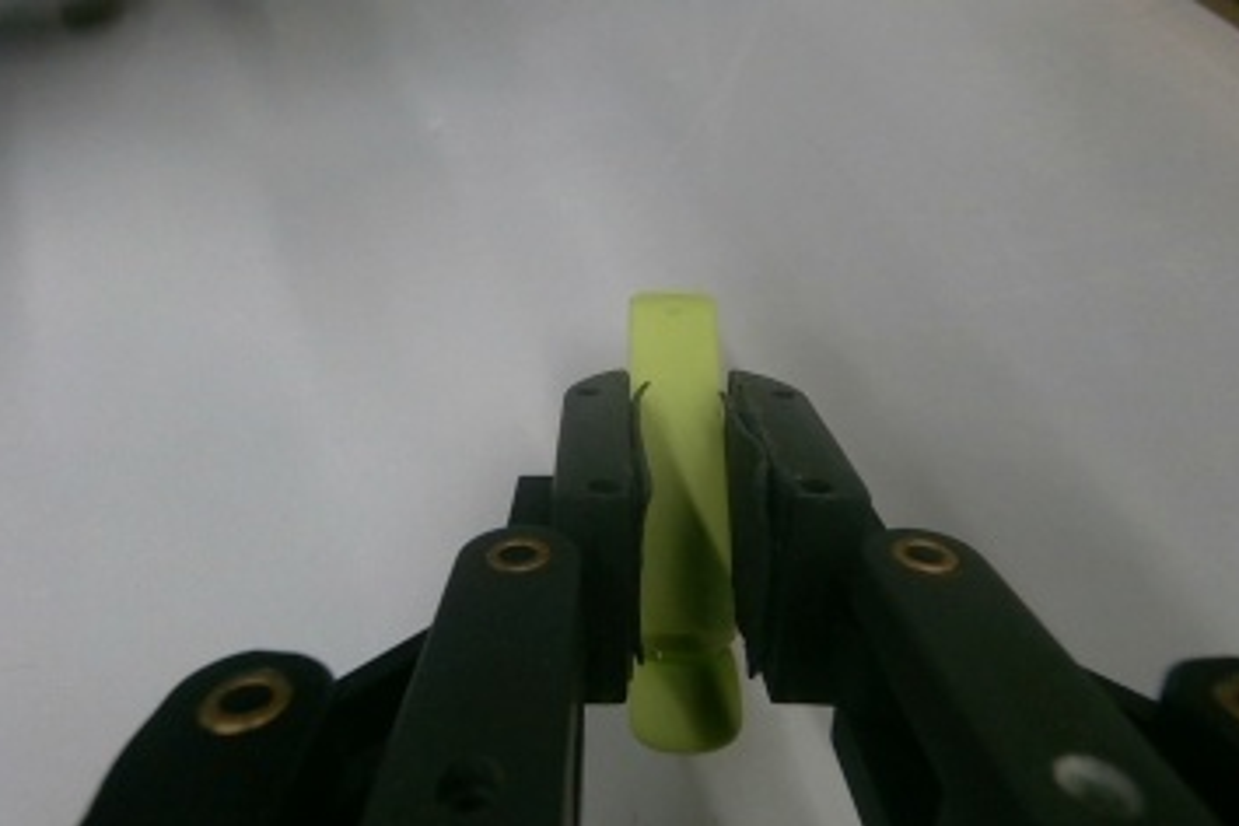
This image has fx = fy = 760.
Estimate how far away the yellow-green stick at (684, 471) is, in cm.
10.4
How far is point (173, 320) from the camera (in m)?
0.15
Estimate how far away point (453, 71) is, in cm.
18.0
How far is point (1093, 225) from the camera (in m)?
0.15
